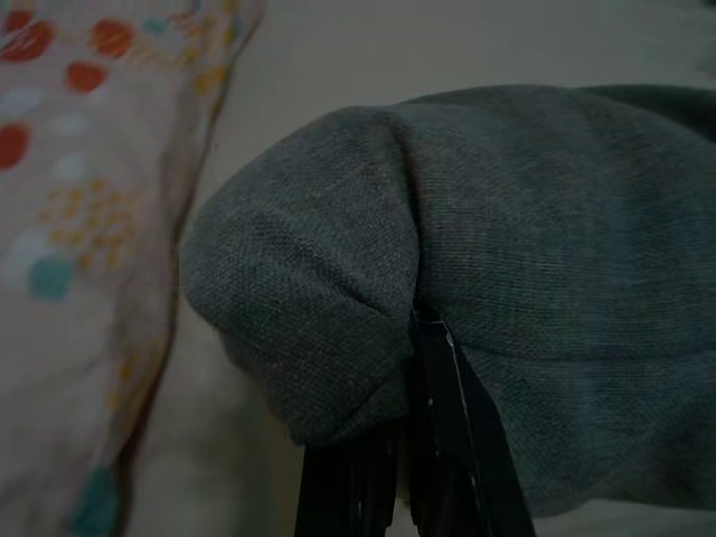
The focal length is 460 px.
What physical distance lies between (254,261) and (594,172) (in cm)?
9.4

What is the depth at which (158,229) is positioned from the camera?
1.022 feet

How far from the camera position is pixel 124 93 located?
0.322 metres

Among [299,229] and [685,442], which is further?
[685,442]

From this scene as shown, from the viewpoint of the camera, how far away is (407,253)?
3.71 inches

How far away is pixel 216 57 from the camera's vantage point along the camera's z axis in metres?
0.416

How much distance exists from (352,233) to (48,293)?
242mm

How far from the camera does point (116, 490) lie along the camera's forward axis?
0.856 feet

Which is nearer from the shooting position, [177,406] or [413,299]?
[413,299]

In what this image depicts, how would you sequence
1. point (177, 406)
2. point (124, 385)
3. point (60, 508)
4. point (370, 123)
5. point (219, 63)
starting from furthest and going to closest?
1. point (219, 63)
2. point (177, 406)
3. point (124, 385)
4. point (60, 508)
5. point (370, 123)

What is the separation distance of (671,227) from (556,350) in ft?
0.156

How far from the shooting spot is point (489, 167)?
109 mm

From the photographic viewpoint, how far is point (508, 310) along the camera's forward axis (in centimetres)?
10.1

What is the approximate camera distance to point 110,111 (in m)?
0.311

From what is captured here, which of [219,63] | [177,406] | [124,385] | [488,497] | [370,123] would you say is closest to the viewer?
[488,497]

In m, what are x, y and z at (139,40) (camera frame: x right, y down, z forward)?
(-0.170, -0.175, 0.347)

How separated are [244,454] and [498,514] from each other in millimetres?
273

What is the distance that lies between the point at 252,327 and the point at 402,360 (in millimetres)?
25

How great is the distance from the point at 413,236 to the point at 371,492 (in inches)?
2.02

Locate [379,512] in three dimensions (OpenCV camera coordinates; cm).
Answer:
(0.3, 3.7, 6.9)

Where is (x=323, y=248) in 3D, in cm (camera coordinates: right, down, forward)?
(-0.7, -0.4, 7.9)

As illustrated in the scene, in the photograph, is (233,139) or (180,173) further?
(233,139)

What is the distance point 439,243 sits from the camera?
100mm
